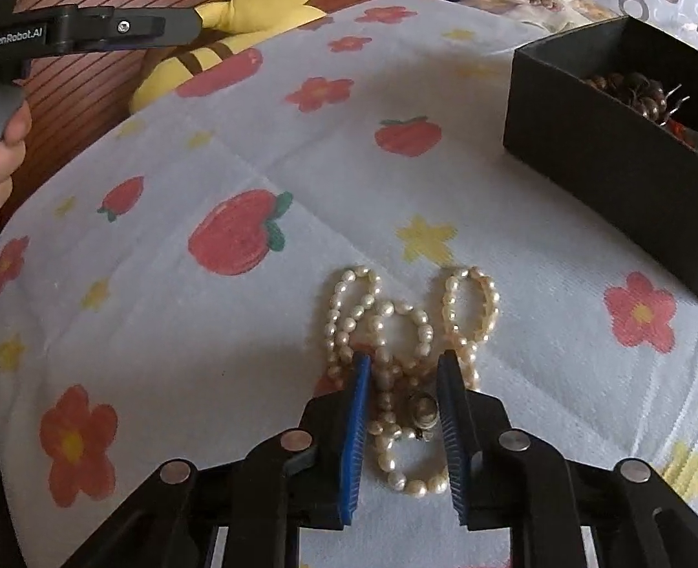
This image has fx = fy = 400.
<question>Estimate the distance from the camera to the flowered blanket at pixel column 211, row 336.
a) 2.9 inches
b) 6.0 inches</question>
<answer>b)</answer>
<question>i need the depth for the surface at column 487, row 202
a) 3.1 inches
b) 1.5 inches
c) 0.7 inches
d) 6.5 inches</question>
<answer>d)</answer>
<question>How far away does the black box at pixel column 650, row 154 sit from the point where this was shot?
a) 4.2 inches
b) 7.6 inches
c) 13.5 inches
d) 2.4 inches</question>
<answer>a)</answer>
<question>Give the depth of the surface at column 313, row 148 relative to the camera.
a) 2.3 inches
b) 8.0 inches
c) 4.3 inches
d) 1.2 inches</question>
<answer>b)</answer>
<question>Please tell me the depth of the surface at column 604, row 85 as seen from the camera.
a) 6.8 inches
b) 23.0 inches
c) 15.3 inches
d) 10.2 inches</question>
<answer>a)</answer>
